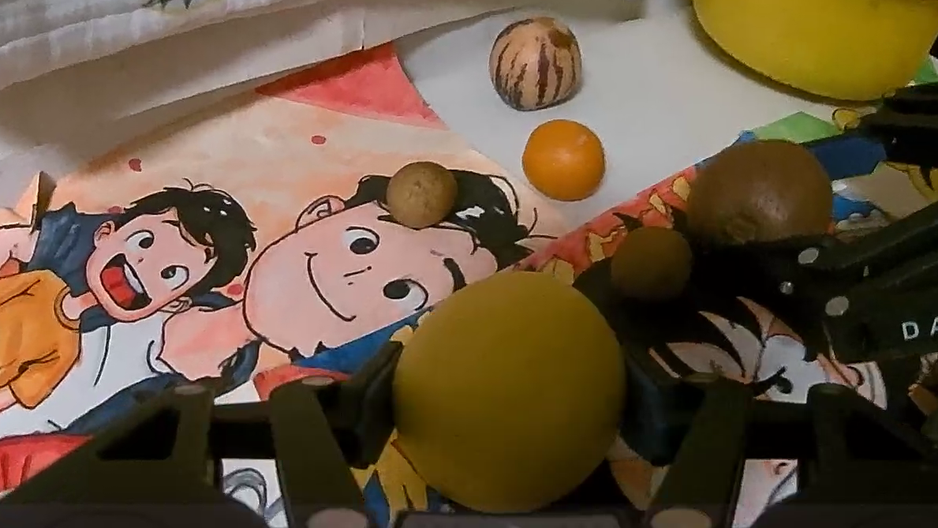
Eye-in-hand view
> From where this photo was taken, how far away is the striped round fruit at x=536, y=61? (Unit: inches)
11.3 in
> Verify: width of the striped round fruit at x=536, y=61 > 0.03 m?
yes
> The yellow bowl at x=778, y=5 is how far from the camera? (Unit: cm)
29.1 cm
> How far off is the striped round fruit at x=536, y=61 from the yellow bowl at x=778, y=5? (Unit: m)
0.144 m
